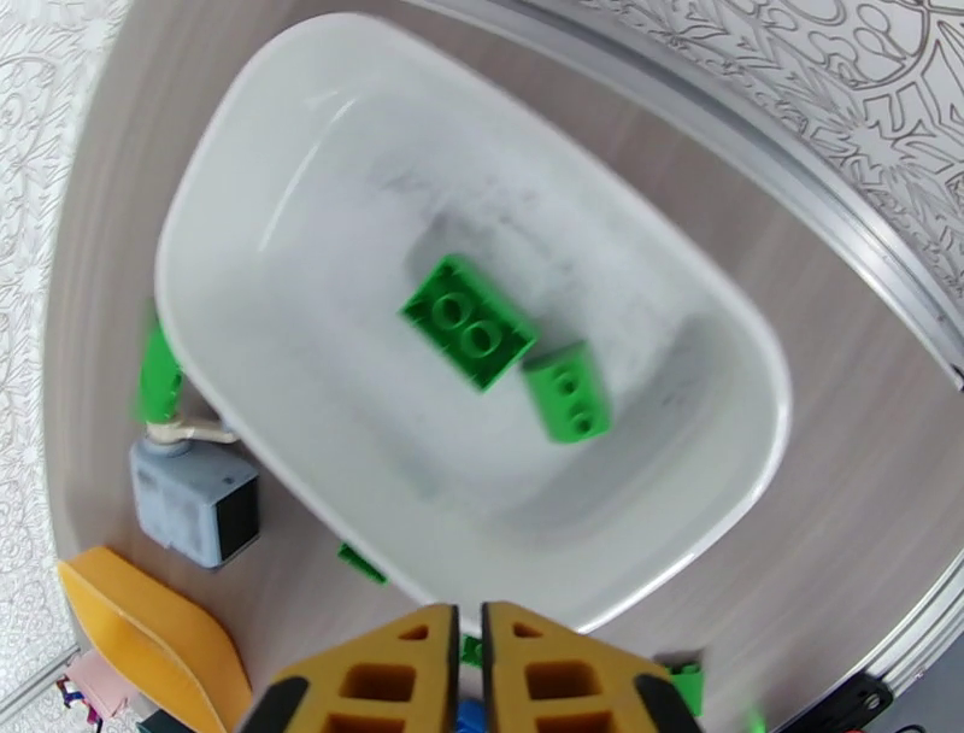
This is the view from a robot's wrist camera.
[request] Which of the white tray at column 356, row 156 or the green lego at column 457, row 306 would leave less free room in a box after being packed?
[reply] the white tray
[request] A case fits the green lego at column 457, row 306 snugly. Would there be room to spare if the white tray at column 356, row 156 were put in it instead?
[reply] no
